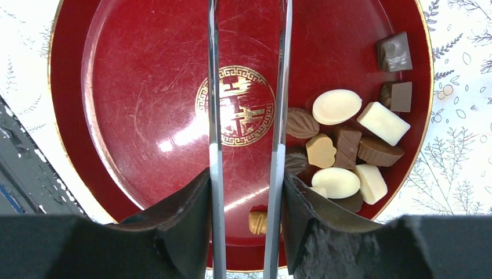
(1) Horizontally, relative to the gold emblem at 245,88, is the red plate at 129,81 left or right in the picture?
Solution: Left.
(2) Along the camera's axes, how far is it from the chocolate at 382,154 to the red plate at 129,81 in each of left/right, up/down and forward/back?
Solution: Left: 21.2 cm; up: 6.4 cm; forward: 2.2 cm.
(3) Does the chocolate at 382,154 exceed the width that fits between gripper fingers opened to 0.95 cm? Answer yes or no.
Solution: Yes.
